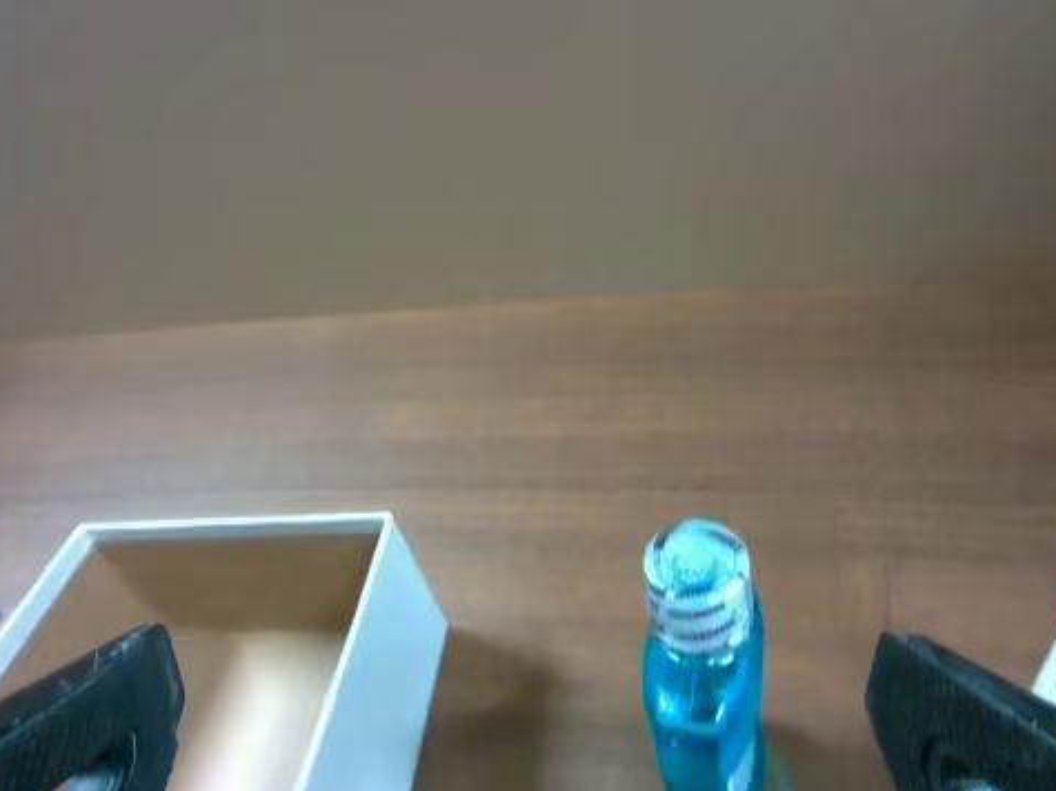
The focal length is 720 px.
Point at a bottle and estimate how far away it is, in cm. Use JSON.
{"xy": [705, 609], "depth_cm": 20.5}
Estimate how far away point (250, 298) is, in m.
0.709
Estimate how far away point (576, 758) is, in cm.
34.5
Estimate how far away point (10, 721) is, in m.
0.066
